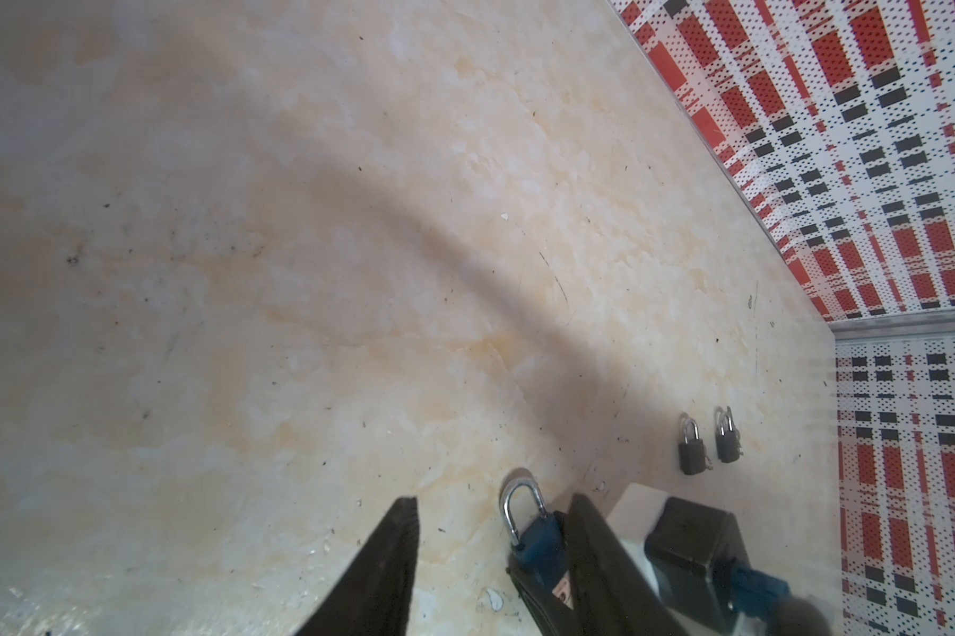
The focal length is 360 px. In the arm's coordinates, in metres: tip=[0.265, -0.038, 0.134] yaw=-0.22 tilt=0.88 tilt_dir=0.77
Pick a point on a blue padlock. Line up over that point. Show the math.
Blue padlock: pixel (538, 546)
Spot straight below the gripper: (359, 462)
Offset right in the image: about 0.117 m
Offset up in the image: about -0.057 m
Image right, in the arm's axes = (cos(yaw), sin(yaw)) = (cos(-0.22), sin(-0.22)) = (0.976, -0.218)
Image up, in the arm's axes = (-sin(yaw), cos(yaw)) = (0.218, 0.976)
Move = offset right * image right + offset up * image up = 0.117 * (0.976, -0.218) + (-0.057) * (0.218, 0.976) = (0.102, -0.081) m
Goal = tip + move = (0.265, -0.038) + (0.102, -0.081) = (0.367, -0.119) m
Distance to move = sqrt(0.102^2 + (-0.081)^2) = 0.130 m
Lined up before moving (within 0.02 m)? 0.130 >= 0.02, so no
